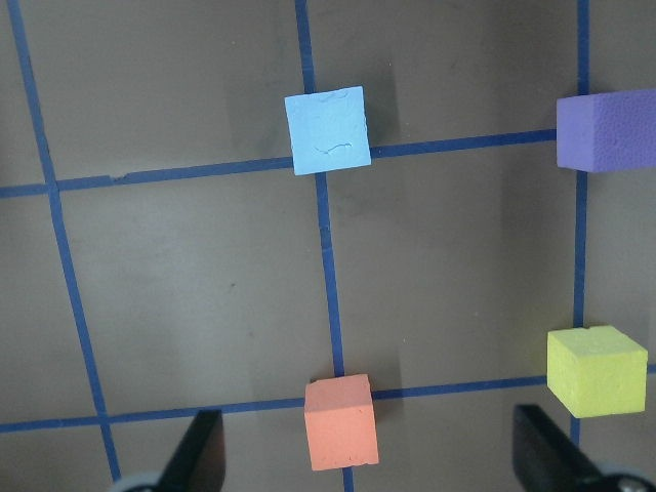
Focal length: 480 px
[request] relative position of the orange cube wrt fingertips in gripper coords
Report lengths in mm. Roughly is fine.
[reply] 3 left, 129 down, 249 forward
